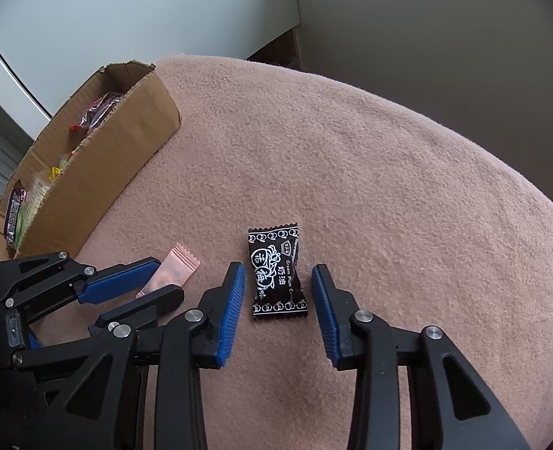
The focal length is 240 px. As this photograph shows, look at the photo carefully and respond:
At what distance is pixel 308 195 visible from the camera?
0.466 ft

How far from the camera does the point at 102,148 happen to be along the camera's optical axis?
0.13 metres

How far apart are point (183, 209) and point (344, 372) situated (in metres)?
0.14

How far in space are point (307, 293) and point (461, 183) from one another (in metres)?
0.12

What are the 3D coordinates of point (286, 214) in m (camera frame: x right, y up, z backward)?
(0.006, 0.006, -0.140)

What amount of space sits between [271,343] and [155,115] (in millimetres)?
180

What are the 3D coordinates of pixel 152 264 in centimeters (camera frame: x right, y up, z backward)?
(-7.7, -2.6, -13.6)

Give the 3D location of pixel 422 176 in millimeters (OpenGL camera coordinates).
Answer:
(94, 30, -132)

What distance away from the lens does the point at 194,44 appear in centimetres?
32.6

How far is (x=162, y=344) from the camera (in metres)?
0.06

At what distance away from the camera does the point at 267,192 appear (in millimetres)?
148

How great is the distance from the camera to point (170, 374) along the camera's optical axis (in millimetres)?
52

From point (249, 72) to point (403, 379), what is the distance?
0.27 meters

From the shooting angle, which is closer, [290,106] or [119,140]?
[119,140]

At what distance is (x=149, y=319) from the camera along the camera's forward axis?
10.4cm

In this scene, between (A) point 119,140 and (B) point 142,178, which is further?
(B) point 142,178

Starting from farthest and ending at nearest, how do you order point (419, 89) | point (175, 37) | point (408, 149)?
1. point (419, 89)
2. point (175, 37)
3. point (408, 149)

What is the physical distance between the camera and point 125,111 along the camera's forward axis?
0.436 feet

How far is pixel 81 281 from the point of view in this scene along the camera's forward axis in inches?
4.06

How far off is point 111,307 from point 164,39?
0.39 m

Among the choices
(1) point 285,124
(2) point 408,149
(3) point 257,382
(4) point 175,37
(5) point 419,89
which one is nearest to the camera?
(3) point 257,382

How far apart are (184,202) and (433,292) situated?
6.48 inches
